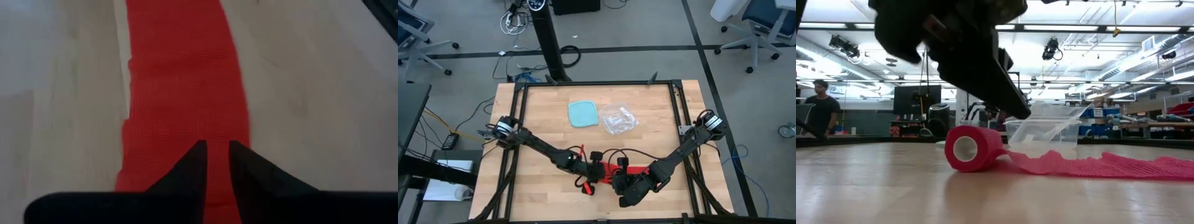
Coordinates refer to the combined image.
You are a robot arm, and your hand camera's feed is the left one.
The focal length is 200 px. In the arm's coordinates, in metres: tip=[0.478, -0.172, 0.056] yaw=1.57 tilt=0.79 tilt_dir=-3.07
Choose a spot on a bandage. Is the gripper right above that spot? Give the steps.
Bandage: at (183, 93)
Going straight down, the gripper lands at: (219, 162)
Error right in the picture ≈ -0.026 m
Error up in the picture ≈ 0.055 m
Picture right, in the arm's axes = (cos(yaw), sin(yaw)) = (cos(1.57), sin(1.57)) = (0.001, 1.000)
Picture up, in the arm's axes = (-sin(yaw), cos(yaw)) = (-1.000, 0.001)
Move = error right · picture right + error up · picture up = -0.026 · (0.001, 1.000) + 0.055 · (-1.000, 0.001) = (-0.055, -0.026) m
New position = tip + move = (0.478, -0.172) + (-0.055, -0.026) = (0.423, -0.198) m
Length of the move = √((-0.055)² + (-0.026)²) = 0.061 m
Lined up (within 0.02 m)? 0.061 ≥ 0.02, so no
